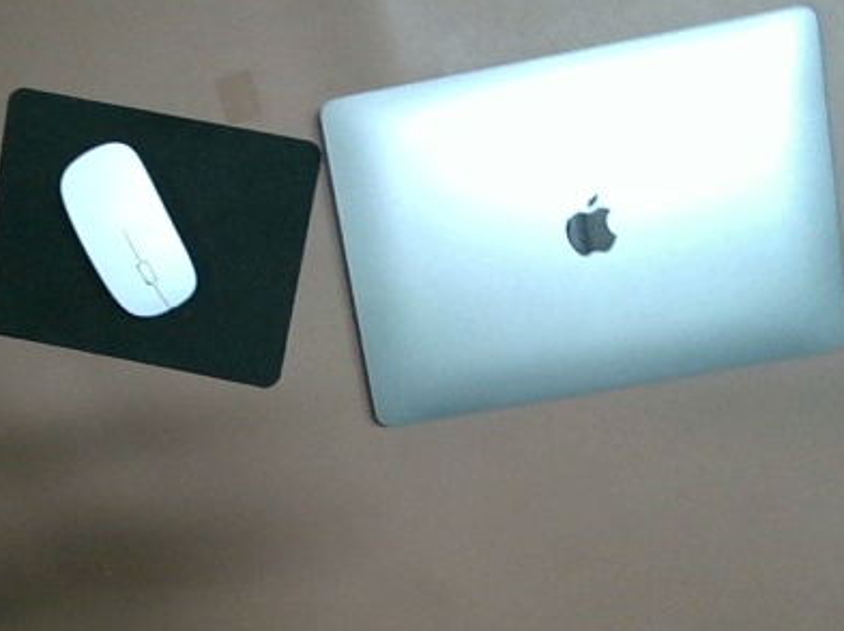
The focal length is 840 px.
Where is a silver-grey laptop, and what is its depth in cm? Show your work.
Location: (604, 217)
Edges: (348, 262), (832, 175)
Size in pixels = √((832 − 348)² + (262 − 175)²) = 492 px
Physical size ≈ 30.1 cm
Depth = focal length × physical size / size in pixels = 840 × 30.1 / 492 = 51.4 cm
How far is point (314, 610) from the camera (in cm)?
56.8
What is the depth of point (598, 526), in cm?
54.8
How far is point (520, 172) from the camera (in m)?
0.515
